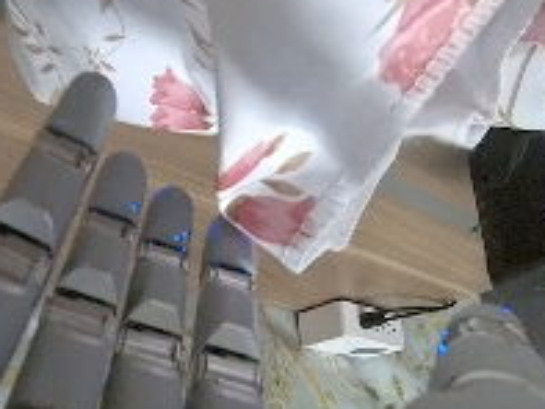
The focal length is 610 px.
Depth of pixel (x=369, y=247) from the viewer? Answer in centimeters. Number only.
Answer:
62.3
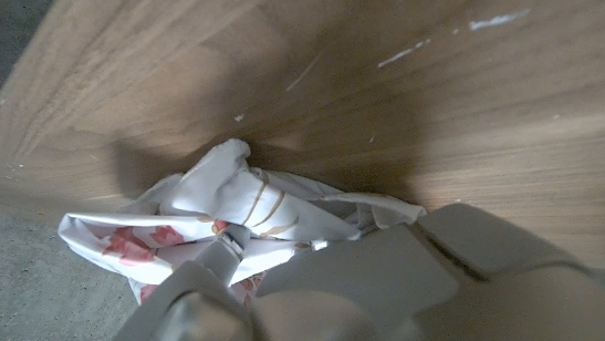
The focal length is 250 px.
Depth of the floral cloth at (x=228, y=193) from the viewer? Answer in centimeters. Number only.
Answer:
13.3
